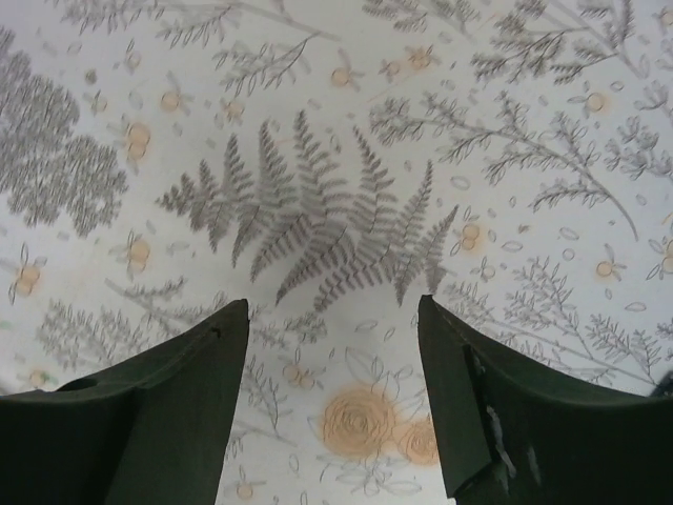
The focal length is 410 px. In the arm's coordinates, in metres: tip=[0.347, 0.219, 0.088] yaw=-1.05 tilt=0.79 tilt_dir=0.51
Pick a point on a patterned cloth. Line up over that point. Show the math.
Patterned cloth: at (323, 162)
Where the gripper would land: (332, 280)
Gap right in the image: about -0.005 m
Gap up in the image: about 0.063 m
Image right, in the arm's axes = (cos(yaw), sin(yaw)) = (cos(-1.05), sin(-1.05)) = (0.498, -0.867)
Image up, in the arm's axes = (-sin(yaw), cos(yaw)) = (0.867, 0.498)
Move = gap right * image right + gap up * image up = -0.005 * (0.498, -0.867) + 0.063 * (0.867, 0.498) = (0.052, 0.036) m
Goal = tip + move = (0.347, 0.219) + (0.052, 0.036) = (0.399, 0.255) m
Distance to move = sqrt(0.052^2 + 0.036^2) = 0.063 m
Already lined up (within 0.02 m)? 0.063 >= 0.02, so no
